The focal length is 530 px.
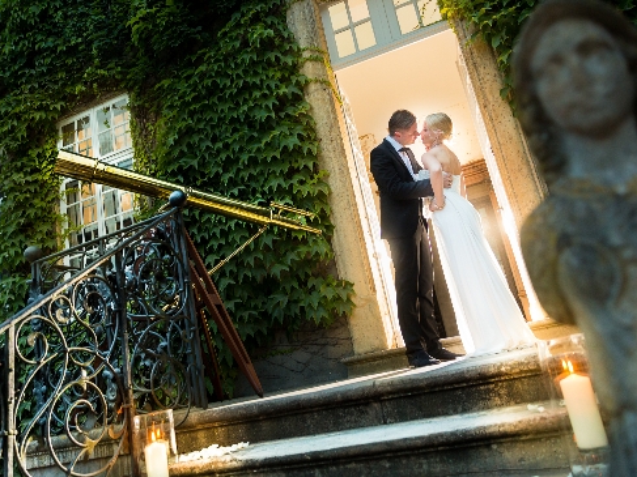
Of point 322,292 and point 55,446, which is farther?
point 322,292

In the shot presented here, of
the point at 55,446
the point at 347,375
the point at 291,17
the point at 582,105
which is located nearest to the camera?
the point at 582,105

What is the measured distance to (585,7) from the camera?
0.81 metres

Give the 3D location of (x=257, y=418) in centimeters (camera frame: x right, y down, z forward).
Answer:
(-31, 91, 263)

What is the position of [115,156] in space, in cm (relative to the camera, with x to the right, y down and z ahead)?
(-245, -100, 624)

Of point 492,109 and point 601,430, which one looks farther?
point 492,109

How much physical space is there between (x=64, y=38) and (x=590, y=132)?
702cm

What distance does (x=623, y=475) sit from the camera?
699 mm

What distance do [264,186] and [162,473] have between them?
3.10 m

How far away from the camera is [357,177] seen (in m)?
5.07

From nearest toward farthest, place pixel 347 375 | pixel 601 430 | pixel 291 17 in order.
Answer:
pixel 601 430
pixel 347 375
pixel 291 17

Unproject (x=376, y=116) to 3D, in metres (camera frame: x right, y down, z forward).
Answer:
(0.86, -1.83, 7.95)

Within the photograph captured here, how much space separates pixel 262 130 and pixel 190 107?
84 cm

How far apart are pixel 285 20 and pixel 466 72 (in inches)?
75.1

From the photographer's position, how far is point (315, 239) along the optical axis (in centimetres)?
469

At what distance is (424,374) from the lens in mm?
2471

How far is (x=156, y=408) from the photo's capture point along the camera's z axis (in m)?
3.05

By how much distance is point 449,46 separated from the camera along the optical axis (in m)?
6.60

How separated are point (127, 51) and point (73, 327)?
347 centimetres

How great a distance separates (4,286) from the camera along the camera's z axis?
570cm

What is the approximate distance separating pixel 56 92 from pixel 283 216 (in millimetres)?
3662

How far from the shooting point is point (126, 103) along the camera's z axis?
622 centimetres
